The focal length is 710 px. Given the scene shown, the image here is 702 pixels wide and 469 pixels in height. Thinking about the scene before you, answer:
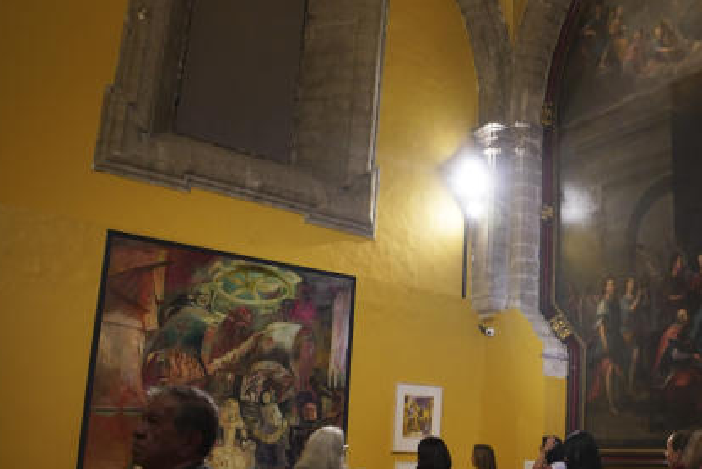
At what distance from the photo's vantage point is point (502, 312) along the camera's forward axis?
966 cm

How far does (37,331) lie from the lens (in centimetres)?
730

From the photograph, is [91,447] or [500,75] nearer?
[91,447]

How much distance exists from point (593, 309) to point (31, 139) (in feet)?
21.0

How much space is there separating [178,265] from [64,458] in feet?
6.87

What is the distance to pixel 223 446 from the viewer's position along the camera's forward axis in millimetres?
7619

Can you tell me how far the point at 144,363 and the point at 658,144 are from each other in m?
6.32

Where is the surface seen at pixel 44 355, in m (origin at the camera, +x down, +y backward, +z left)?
(1.14, -7.27, 2.65)

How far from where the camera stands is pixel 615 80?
9.41 metres

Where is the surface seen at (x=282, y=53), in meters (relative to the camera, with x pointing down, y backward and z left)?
(-2.33, -10.02, 0.75)

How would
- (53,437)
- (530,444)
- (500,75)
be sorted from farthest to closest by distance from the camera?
1. (500,75)
2. (530,444)
3. (53,437)

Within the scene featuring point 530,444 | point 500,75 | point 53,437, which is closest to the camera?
point 53,437

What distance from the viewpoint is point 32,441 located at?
7.04 meters

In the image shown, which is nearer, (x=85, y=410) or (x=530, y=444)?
(x=85, y=410)

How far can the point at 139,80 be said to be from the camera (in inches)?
332

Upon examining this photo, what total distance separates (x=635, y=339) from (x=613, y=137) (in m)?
2.84

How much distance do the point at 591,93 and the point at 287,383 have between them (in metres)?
5.73

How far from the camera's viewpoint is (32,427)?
707 cm

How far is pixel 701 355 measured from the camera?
7.09 m

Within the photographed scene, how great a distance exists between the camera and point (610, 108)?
9.36 meters

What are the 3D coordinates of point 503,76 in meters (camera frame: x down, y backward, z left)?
(-2.39, -10.79, -2.38)

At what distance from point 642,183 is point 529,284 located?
212 cm
